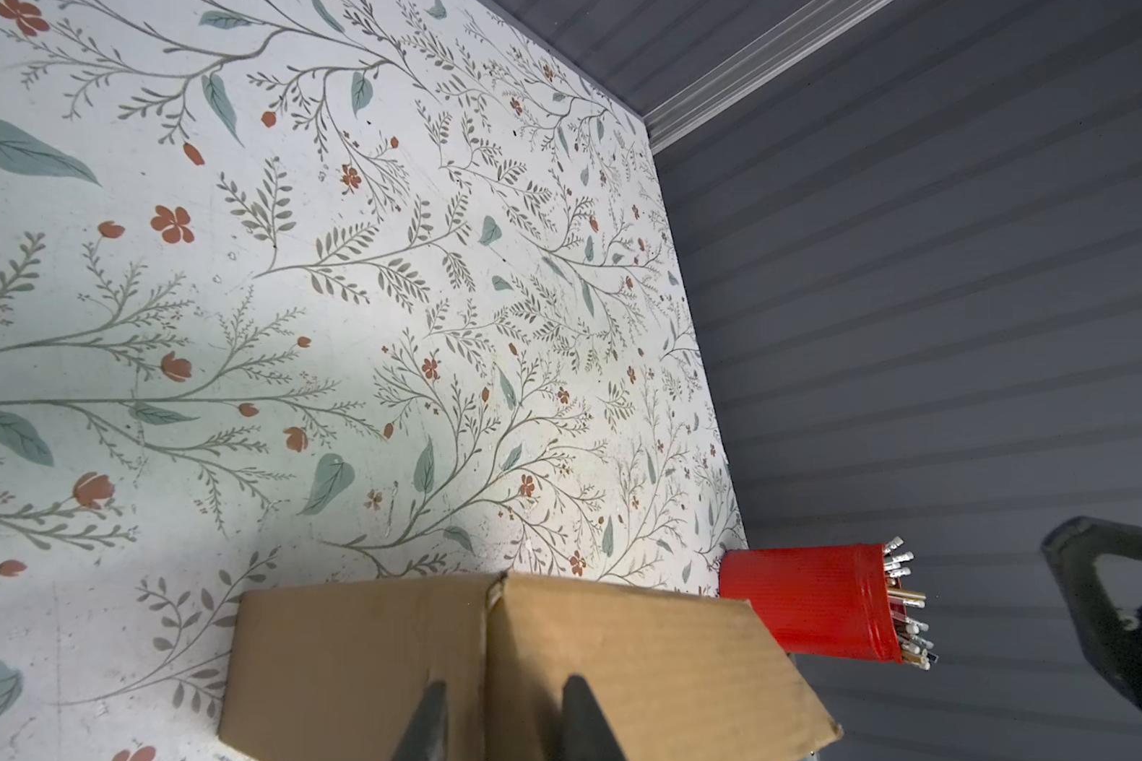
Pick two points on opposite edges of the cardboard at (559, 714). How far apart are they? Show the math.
Real span ≈ 23.0 cm
Endpoints: (219, 730), (819, 702)
Span in pixels = √((819 − 219)² + (730 − 702)²) = 601 px
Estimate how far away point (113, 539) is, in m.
0.177
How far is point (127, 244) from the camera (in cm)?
19.8
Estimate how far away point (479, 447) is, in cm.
32.3
